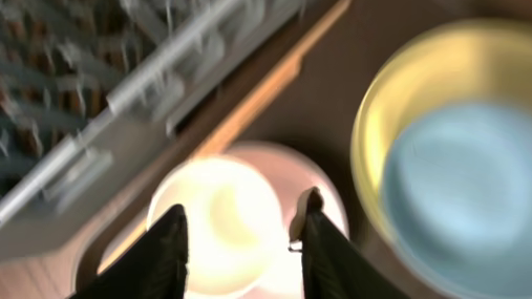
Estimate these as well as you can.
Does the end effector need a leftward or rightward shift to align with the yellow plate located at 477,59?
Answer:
Right.
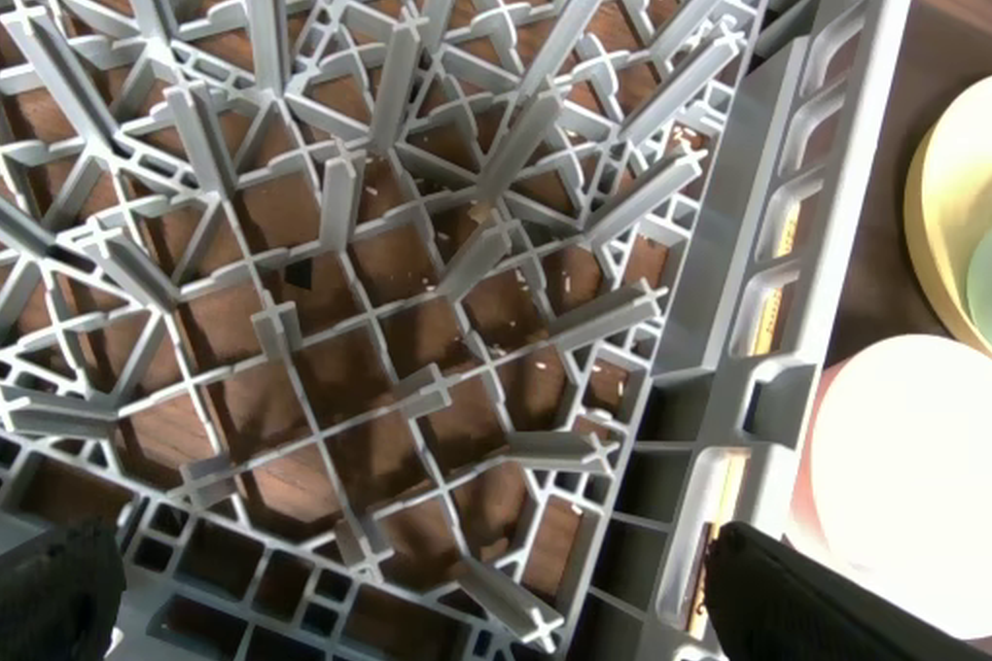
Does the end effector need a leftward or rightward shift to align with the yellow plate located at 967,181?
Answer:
Right.
